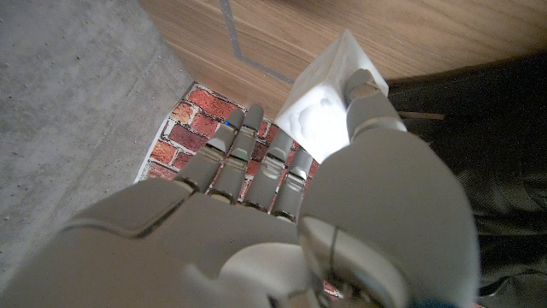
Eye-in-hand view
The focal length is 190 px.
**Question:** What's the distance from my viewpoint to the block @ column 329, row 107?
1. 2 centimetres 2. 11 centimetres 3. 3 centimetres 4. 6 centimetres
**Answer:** 2. 11 centimetres

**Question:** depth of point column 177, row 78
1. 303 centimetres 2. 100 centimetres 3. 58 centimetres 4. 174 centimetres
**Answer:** 3. 58 centimetres

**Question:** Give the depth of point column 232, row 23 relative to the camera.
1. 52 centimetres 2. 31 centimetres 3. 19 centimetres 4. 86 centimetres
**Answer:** 2. 31 centimetres

